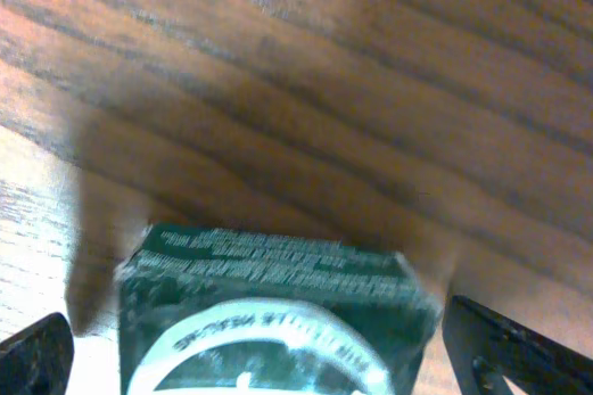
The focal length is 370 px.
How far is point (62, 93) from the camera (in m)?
0.083
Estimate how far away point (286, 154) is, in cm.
8.7
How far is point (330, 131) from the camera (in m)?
0.085
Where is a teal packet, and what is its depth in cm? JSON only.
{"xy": [272, 320], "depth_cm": 7.0}
